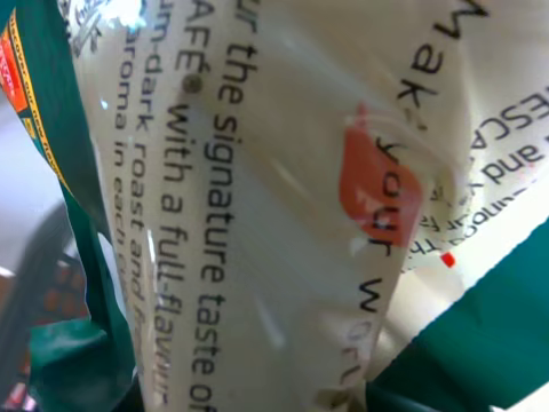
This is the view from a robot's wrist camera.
* **the surface at (23, 346) camera range (m):** 0.38
* **the surface at (222, 382) vs the surface at (438, 347) closest:** surface at (222, 382)
* **deeper of the surface at (39, 391) and the surface at (30, 247):** surface at (30, 247)
* **range to the surface at (182, 345) (m):** 0.06
* **estimated depth of the surface at (60, 259) (m):** 0.42
